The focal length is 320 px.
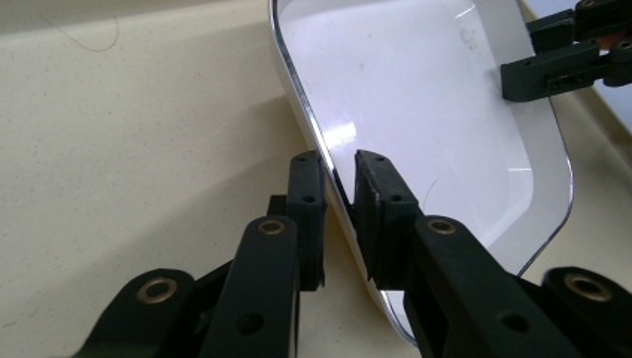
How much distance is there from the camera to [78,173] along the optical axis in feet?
0.35

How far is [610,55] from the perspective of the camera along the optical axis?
0.499ft

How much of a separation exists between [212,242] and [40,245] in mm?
50

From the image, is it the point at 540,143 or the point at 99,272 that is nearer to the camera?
the point at 99,272

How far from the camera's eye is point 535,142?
18.0 cm

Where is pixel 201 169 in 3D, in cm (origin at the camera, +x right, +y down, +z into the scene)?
(-4.4, -0.4, 12.3)

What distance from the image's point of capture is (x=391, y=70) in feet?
0.48

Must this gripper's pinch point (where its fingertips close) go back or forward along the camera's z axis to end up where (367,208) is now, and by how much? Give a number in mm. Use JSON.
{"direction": "back", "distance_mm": 26}

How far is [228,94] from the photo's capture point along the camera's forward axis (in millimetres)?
139

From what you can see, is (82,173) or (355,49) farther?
(355,49)

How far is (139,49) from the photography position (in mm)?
131

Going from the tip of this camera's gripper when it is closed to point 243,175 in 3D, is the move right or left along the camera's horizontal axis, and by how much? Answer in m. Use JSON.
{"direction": "left", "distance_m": 0.039}

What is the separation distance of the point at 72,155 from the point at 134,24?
0.06 meters

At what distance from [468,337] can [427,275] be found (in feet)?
0.05

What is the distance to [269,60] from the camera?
154 millimetres

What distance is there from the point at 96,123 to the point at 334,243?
3.93 inches

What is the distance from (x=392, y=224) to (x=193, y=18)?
0.431 feet

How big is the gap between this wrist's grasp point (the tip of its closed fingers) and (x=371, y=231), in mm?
32

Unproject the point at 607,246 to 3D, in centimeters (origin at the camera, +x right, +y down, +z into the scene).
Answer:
(18.6, 4.3, 20.5)

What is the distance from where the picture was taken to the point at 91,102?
11.7 cm

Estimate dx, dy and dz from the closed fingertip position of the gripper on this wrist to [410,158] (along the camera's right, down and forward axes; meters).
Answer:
(0.032, -0.011, 0.033)

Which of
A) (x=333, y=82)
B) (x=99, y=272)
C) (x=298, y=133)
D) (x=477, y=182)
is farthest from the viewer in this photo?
(x=477, y=182)

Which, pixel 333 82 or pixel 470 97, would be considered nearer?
pixel 333 82

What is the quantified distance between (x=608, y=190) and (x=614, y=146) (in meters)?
0.05

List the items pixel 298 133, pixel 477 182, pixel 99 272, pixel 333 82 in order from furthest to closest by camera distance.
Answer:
pixel 477 182
pixel 298 133
pixel 333 82
pixel 99 272

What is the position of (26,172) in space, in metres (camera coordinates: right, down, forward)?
(-0.092, -0.002, 0.101)

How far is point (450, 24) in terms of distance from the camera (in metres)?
0.17
